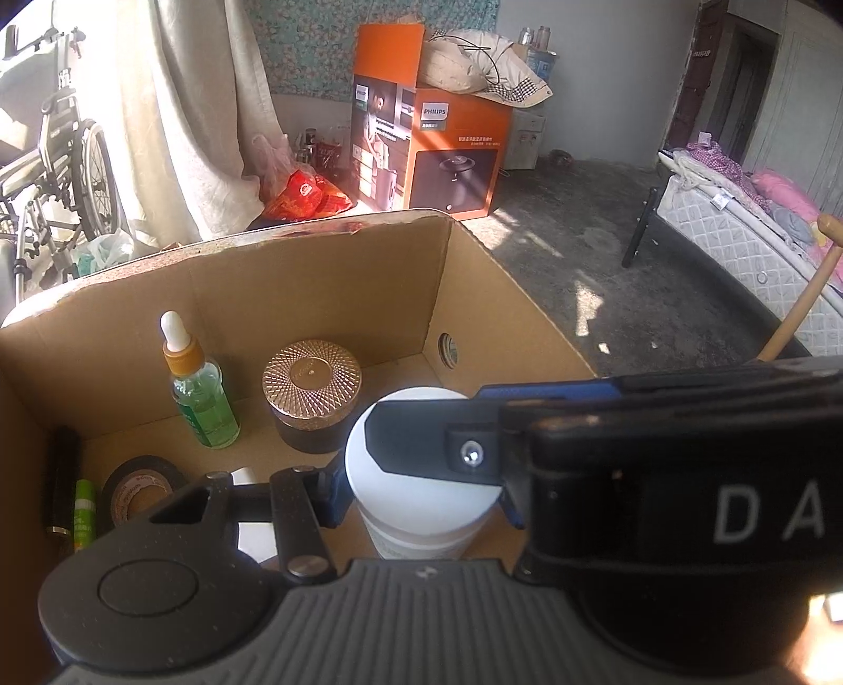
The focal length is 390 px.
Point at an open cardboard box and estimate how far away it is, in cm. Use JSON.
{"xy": [316, 295], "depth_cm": 22.4}
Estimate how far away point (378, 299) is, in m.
0.25
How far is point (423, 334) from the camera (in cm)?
29.2
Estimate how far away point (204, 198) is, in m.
0.97
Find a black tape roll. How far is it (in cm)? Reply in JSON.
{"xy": [140, 490], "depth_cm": 18.4}
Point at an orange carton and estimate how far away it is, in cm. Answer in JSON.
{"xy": [432, 153], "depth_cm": 117.9}
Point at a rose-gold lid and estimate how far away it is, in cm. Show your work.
Position in the image: (311, 380)
Edge pixels: (262, 385), (360, 385)
Apparent span = 360 - 262 = 98 px
True span: about 5.8 cm
Depth = focal length * true span / apparent span = 390 * 5.8 / 98 = 23.1 cm
